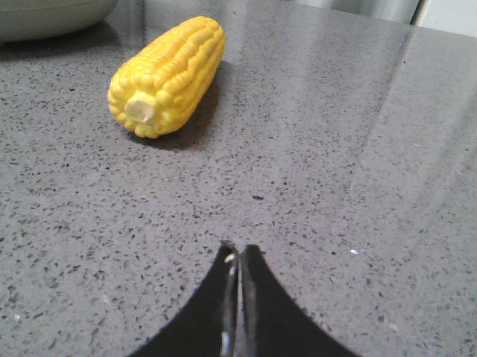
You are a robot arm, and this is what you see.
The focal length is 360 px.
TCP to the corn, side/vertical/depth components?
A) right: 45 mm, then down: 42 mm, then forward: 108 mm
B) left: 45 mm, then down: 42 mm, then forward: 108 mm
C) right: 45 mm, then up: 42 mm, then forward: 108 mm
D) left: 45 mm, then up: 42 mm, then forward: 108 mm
D) left: 45 mm, then up: 42 mm, then forward: 108 mm
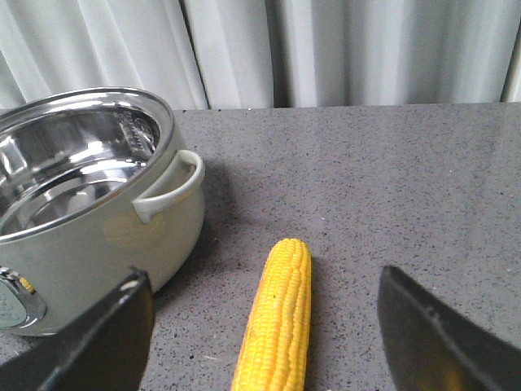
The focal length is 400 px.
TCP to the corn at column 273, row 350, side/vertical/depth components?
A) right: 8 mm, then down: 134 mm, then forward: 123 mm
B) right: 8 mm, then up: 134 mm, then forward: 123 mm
A) right: 8 mm, then down: 134 mm, then forward: 123 mm
